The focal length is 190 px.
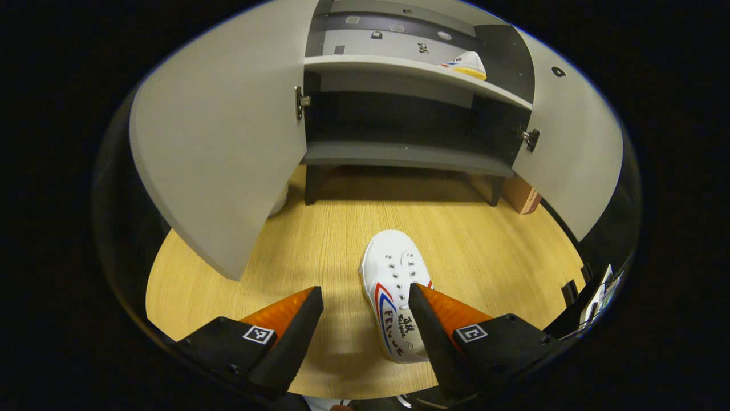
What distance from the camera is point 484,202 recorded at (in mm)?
419

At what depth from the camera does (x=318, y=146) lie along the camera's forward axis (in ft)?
1.077

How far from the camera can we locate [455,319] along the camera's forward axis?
0.080 meters

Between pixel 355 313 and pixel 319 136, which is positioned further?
pixel 319 136

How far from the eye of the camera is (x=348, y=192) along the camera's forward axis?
41.8cm

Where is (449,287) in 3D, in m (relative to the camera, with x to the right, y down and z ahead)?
(0.135, 0.144, 0.244)

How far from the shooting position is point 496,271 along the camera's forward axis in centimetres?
25.7

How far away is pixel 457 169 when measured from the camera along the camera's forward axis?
31.9cm

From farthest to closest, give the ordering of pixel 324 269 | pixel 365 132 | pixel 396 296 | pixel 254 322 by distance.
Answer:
pixel 365 132 → pixel 324 269 → pixel 396 296 → pixel 254 322

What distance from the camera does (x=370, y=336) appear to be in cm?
18.8

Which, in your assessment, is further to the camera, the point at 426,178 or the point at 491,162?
the point at 426,178

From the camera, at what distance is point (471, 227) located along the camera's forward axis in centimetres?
34.8

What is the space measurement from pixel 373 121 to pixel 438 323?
55.3 centimetres

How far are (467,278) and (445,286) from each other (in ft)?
0.154

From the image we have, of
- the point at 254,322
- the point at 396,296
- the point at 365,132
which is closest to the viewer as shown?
the point at 254,322

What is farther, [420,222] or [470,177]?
[470,177]

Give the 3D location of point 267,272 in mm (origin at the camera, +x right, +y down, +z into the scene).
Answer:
(-161, 121, 256)

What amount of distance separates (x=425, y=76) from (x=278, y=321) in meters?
0.347

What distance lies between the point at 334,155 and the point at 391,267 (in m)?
0.224

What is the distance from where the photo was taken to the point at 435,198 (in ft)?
1.372

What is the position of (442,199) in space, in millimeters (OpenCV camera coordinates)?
(191, -25, 418)

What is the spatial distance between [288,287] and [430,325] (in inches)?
8.96

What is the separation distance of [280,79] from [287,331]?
0.270 m
